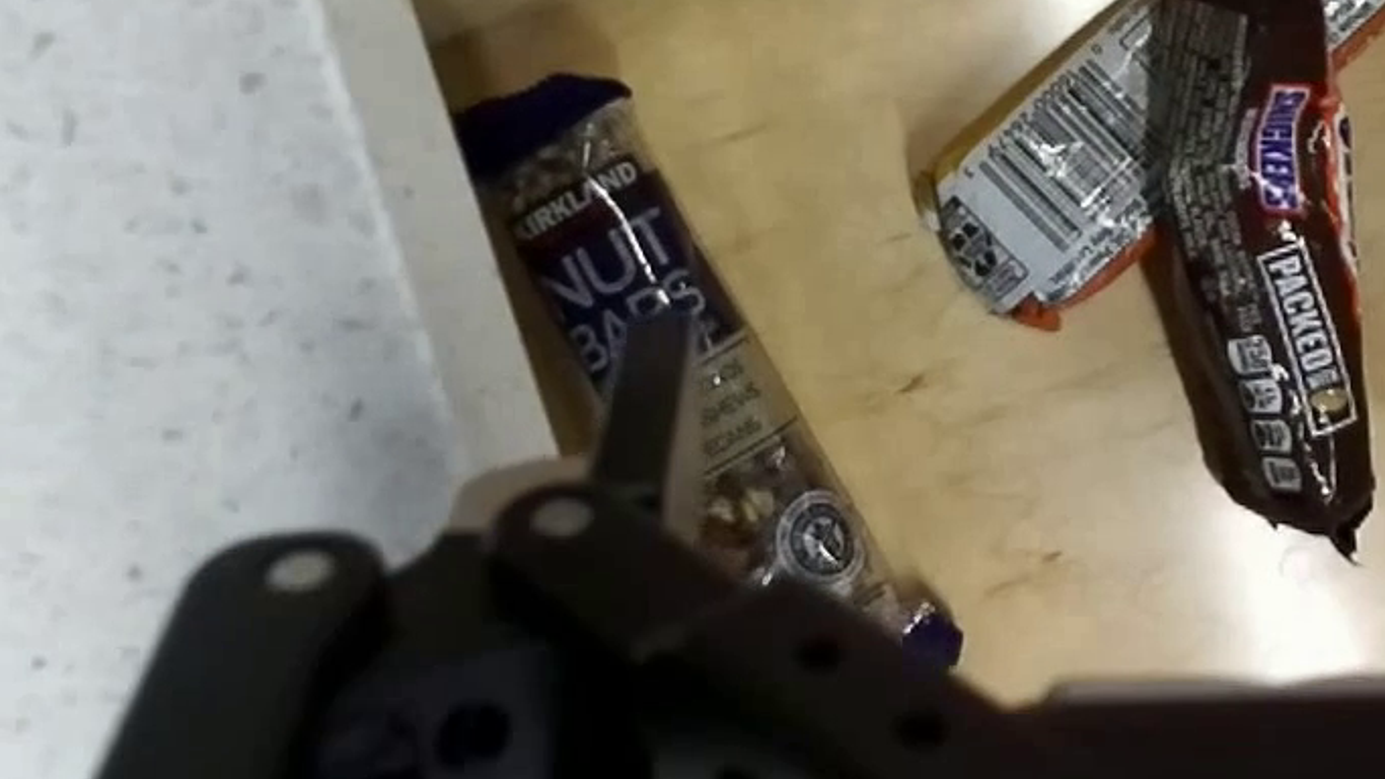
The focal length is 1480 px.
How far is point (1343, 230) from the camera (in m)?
0.29
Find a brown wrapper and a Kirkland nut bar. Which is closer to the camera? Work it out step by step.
Brown wrapper: pixel (1252, 116), depth ~ 27.5 cm
Kirkland nut bar: pixel (574, 187), depth ~ 31.5 cm
Compare the depths: 27.5 < 31.5
Closer: brown wrapper
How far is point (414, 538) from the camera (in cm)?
17.9
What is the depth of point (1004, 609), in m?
0.33
